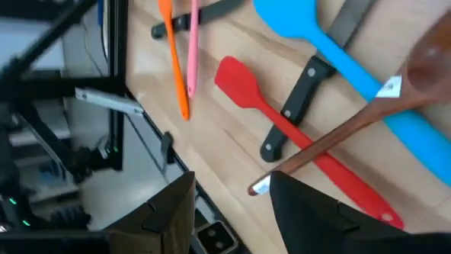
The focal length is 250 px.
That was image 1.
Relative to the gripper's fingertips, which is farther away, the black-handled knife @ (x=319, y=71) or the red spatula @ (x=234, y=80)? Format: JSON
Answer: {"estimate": "red spatula"}
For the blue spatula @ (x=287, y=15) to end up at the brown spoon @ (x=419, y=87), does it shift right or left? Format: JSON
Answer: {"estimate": "right"}
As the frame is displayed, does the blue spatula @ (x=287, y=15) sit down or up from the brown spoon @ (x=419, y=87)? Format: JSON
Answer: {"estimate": "up"}
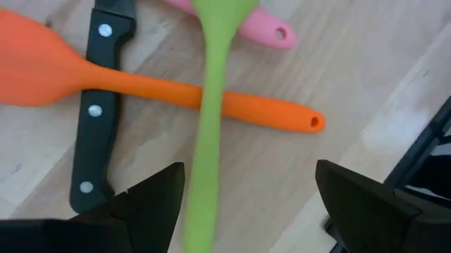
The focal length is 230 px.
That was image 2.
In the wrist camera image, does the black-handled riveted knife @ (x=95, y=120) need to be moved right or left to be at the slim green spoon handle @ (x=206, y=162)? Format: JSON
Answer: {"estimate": "right"}
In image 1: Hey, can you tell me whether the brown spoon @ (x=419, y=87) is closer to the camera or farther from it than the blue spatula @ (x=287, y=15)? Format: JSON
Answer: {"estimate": "closer"}
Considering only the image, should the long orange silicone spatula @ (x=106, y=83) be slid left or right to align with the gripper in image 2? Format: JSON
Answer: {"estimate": "right"}
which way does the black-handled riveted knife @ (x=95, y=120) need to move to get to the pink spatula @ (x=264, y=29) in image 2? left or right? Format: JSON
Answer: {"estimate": "right"}
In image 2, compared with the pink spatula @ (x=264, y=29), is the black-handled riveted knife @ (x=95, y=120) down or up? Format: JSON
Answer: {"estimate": "down"}
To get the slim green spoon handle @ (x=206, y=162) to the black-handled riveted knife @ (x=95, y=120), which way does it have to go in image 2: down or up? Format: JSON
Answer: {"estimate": "up"}
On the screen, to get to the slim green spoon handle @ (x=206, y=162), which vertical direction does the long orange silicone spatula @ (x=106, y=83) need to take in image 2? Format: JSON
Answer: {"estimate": "down"}
